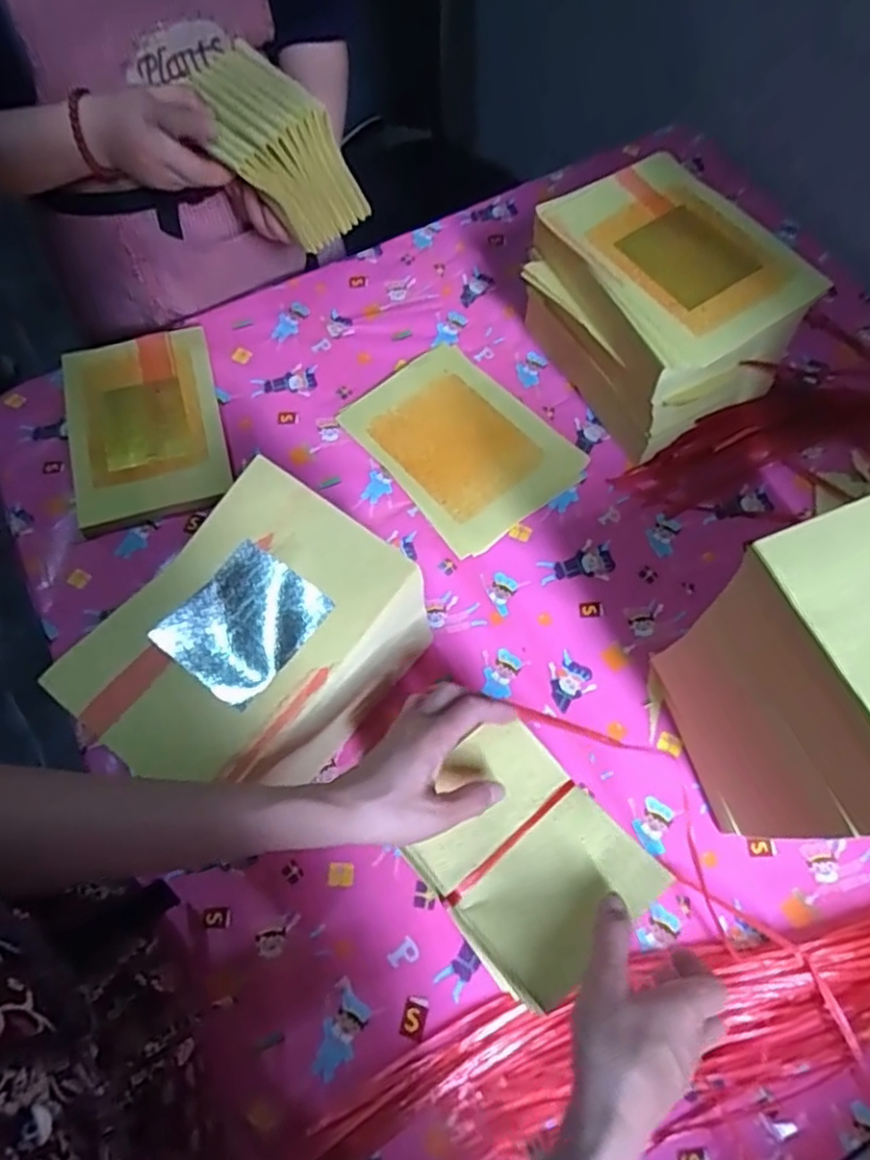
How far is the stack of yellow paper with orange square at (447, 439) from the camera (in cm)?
75.0
